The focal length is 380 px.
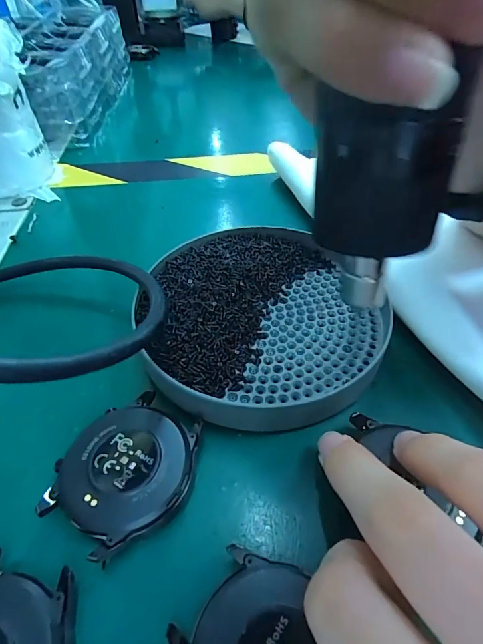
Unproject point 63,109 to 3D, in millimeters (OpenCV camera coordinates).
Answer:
(-151, -181, 325)

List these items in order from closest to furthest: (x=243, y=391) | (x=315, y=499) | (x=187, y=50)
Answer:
(x=315, y=499) → (x=243, y=391) → (x=187, y=50)

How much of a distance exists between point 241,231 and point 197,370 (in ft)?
0.305

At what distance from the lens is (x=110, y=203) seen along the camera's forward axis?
300mm

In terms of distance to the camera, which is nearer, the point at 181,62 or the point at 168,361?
the point at 168,361

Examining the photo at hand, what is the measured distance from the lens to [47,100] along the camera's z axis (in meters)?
0.318

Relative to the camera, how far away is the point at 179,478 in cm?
12.7

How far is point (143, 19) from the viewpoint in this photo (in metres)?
0.632

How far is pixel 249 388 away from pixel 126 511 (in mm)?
61

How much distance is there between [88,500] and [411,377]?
5.30 inches

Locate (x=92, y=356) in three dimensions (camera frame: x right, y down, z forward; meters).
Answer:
(-0.043, 0.010, 0.110)

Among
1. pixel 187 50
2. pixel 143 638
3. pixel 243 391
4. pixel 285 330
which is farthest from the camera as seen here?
pixel 187 50

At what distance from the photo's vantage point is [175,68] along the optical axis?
2.223 ft

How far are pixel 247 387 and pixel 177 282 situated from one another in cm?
6.4

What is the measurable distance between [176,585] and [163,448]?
0.133 feet

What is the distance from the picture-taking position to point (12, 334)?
7.42 inches

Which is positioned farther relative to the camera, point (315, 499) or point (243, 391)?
point (243, 391)

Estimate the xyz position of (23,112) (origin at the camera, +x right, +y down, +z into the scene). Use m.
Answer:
(-0.152, -0.146, 0.265)

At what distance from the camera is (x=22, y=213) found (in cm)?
26.6

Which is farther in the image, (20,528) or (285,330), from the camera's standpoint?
(285,330)

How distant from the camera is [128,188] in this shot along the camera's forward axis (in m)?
0.296

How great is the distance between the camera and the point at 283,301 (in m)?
0.187

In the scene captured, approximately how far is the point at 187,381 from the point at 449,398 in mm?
108
